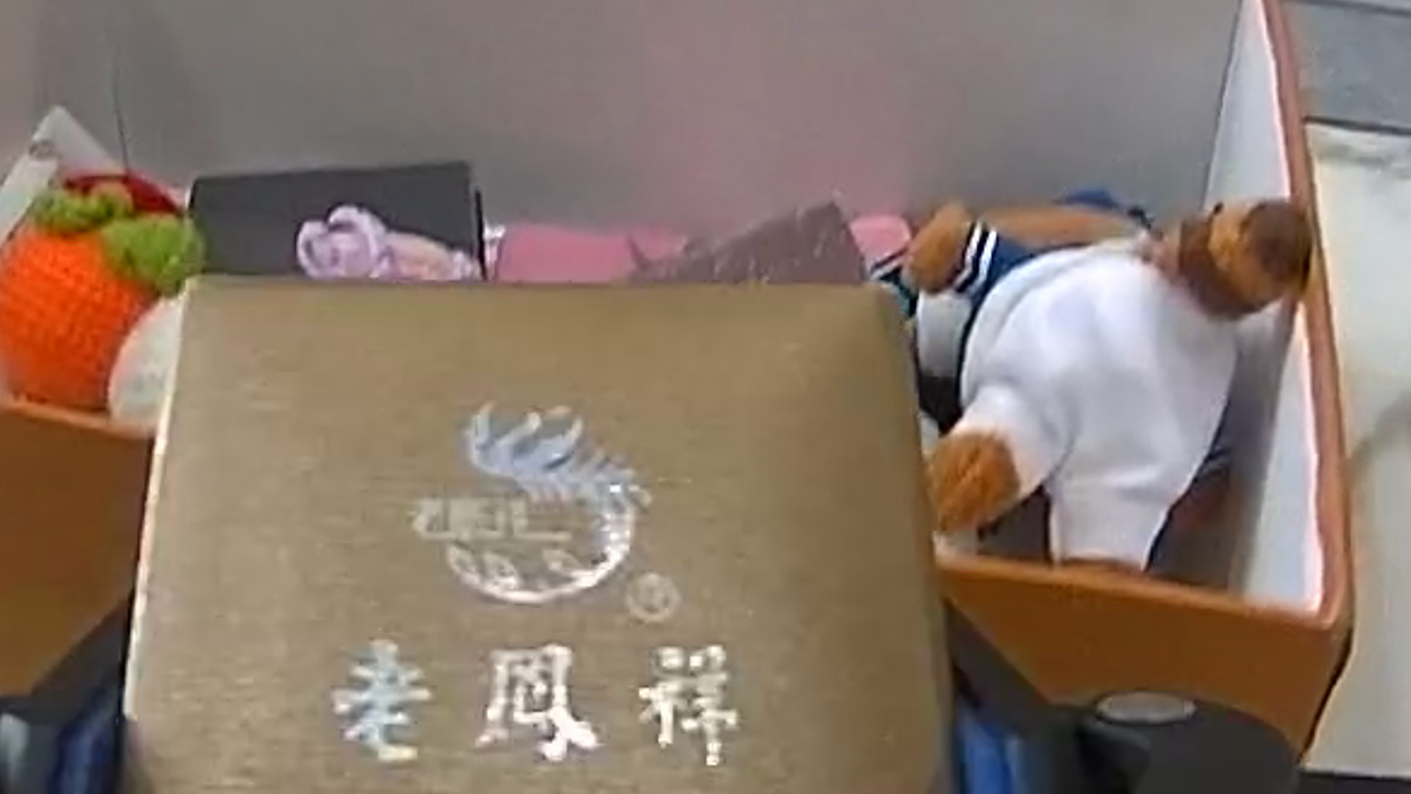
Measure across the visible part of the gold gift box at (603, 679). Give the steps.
True size ~ 5.0 cm
Edges: (125, 673), (948, 685)
Size in the image = sqrt((948 - 125)**2 + (685 - 673)**2) = 823 px
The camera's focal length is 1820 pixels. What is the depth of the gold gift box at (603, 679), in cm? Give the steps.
Depth = focal length * true size / size in the image = 1820 * 5.0 / 823 = 11.1 cm
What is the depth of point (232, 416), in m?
0.118
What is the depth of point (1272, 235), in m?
0.274
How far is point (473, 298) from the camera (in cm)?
12.5
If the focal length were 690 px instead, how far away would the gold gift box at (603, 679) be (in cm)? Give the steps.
Depth = focal length * true size / size in the image = 690 * 5.0 / 823 = 4.2 cm
